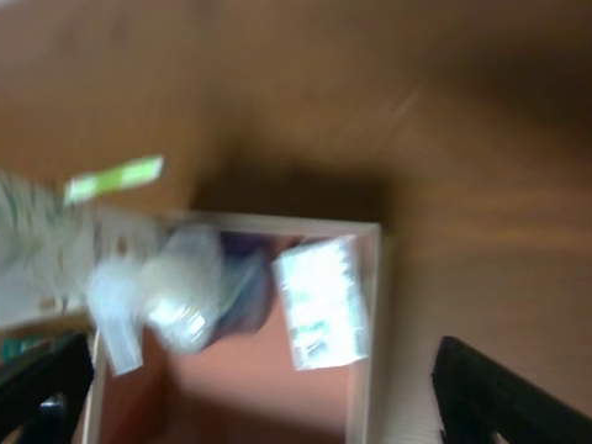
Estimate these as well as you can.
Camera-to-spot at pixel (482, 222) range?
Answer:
Seen from the camera, the spot at pixel (482, 222) lies at a depth of 29.6 centimetres.
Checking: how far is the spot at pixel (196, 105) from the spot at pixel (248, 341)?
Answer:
Measured point to point, the spot at pixel (196, 105) and the spot at pixel (248, 341) are 22.8 centimetres apart.
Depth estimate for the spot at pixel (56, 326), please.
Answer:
The range from the camera to the spot at pixel (56, 326) is 40.8 centimetres.
